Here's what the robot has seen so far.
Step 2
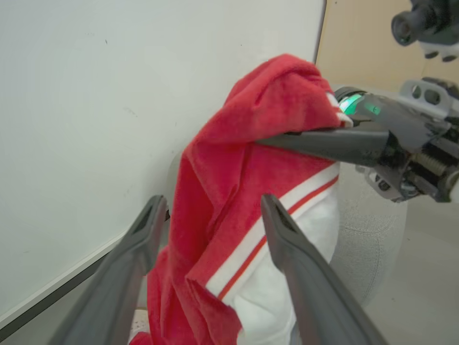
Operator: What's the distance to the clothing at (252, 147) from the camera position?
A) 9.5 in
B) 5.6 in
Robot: B
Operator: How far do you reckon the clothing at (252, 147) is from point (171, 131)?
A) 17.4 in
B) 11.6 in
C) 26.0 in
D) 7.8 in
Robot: C
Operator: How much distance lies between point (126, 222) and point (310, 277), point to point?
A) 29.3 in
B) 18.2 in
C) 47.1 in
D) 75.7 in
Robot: A
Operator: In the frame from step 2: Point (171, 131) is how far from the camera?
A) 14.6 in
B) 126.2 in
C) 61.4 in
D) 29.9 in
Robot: D
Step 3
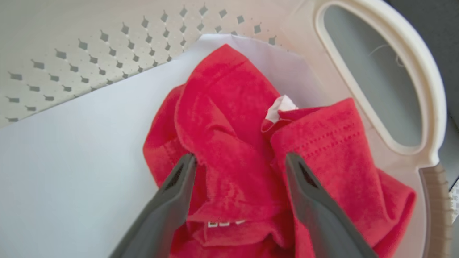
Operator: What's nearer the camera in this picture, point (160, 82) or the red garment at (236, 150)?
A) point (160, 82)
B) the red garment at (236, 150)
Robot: B
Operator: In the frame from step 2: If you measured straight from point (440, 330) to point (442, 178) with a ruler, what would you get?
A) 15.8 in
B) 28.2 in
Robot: B
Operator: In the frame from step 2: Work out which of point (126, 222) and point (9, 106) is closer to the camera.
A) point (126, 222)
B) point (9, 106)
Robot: B
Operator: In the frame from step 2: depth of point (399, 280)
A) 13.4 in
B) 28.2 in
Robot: B
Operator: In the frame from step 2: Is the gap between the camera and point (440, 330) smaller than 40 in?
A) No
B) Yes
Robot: B
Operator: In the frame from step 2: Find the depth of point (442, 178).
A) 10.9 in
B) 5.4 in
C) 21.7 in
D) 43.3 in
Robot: B
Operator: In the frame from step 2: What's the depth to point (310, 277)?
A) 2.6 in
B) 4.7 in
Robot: A
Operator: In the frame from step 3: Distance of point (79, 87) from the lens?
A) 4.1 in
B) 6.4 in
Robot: B
